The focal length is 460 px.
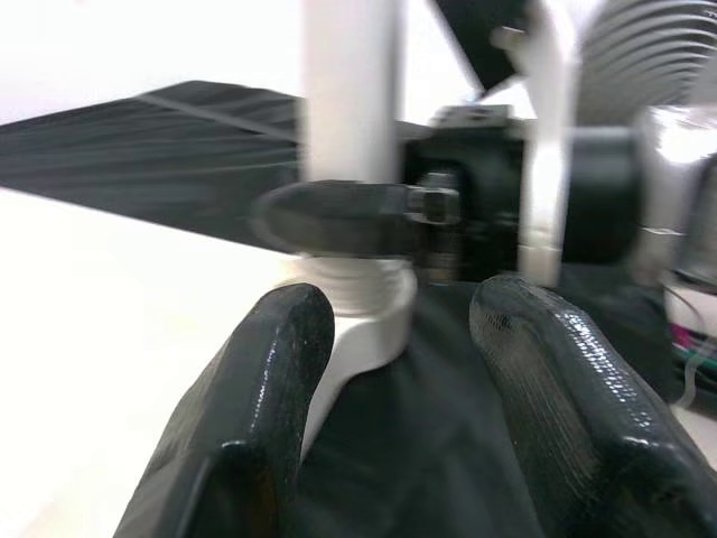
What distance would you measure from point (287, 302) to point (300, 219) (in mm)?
53

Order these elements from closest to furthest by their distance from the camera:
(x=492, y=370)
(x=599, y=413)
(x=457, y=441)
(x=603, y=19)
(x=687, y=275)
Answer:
(x=599, y=413), (x=492, y=370), (x=687, y=275), (x=457, y=441), (x=603, y=19)

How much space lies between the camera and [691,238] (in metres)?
0.126

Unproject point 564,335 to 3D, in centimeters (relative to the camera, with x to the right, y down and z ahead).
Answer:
(3.0, 1.0, 6.7)

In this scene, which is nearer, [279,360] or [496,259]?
[279,360]

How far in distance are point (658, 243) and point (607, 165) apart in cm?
2.7

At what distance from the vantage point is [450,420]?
0.186 m

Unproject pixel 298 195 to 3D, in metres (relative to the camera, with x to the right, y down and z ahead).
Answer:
(-0.019, -0.022, 0.134)

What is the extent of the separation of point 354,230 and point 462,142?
47mm

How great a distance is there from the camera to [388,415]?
192mm

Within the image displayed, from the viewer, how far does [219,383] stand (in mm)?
62

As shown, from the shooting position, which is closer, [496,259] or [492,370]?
[492,370]

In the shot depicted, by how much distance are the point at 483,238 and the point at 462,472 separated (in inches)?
3.51

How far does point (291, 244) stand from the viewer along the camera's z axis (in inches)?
5.42

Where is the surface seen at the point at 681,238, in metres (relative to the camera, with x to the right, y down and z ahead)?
(0.091, -0.009, 0.126)

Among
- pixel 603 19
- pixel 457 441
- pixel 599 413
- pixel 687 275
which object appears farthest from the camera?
pixel 603 19

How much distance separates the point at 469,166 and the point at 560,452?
0.096 m

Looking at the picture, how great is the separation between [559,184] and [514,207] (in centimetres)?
1.4

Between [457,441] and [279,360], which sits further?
[457,441]

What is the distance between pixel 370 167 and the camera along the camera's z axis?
0.141 metres

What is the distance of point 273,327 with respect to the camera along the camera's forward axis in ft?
0.238

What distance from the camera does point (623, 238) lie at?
0.435ft

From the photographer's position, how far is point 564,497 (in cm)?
6.1
